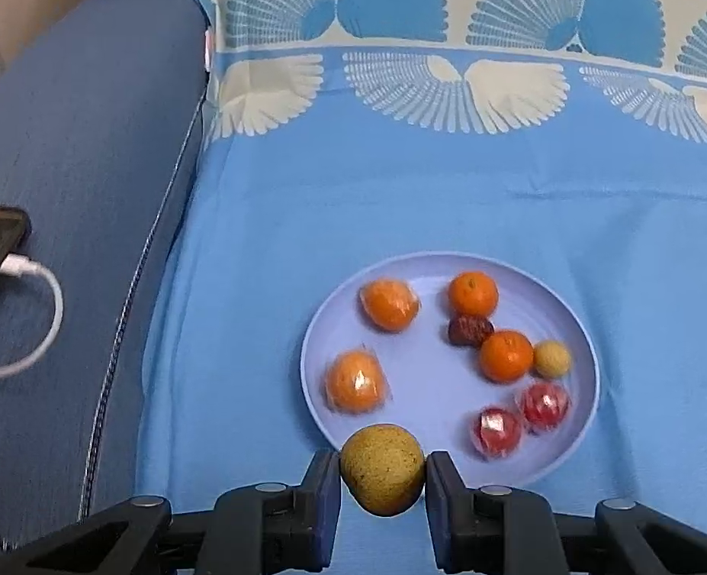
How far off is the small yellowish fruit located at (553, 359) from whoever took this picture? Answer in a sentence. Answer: The small yellowish fruit located at (553, 359) lies at roughly 363 mm from the camera.
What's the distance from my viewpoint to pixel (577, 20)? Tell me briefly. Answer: Pixel (577, 20) lies at roughly 628 mm from the camera.
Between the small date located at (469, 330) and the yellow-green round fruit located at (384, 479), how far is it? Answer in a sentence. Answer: A straight line from the yellow-green round fruit located at (384, 479) to the small date located at (469, 330) would be 274 mm long.
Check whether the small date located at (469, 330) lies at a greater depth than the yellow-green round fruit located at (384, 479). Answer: yes
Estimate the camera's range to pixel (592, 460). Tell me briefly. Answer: Pixel (592, 460) has a depth from the camera of 327 mm.
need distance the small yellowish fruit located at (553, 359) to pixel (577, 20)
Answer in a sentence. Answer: The small yellowish fruit located at (553, 359) and pixel (577, 20) are 496 mm apart.
